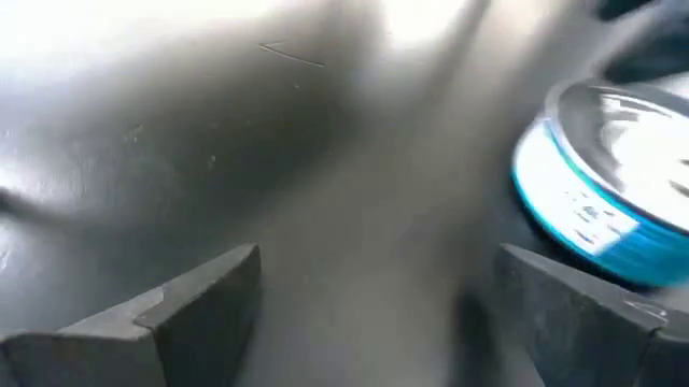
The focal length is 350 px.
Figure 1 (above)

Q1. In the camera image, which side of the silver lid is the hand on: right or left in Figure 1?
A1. Left

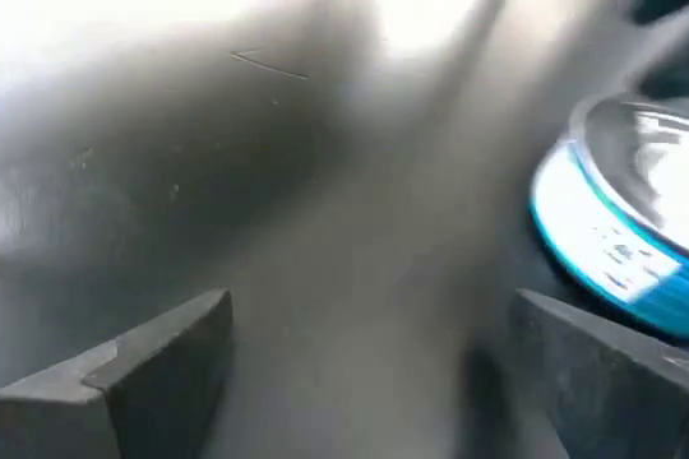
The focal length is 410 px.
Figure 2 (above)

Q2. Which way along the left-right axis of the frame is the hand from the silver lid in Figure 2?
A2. Left

